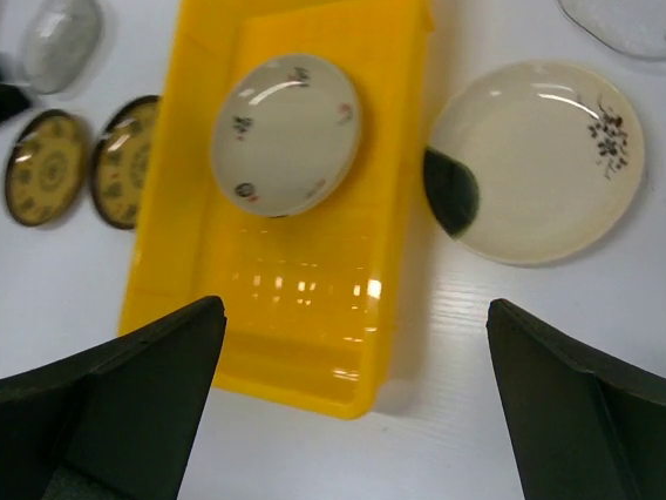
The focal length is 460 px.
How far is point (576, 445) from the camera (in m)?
0.09
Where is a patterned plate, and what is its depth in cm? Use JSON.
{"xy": [45, 173], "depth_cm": 57.5}
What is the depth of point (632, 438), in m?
0.07
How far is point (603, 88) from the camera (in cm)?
32.4
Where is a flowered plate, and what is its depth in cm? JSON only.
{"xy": [534, 161], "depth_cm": 33.9}
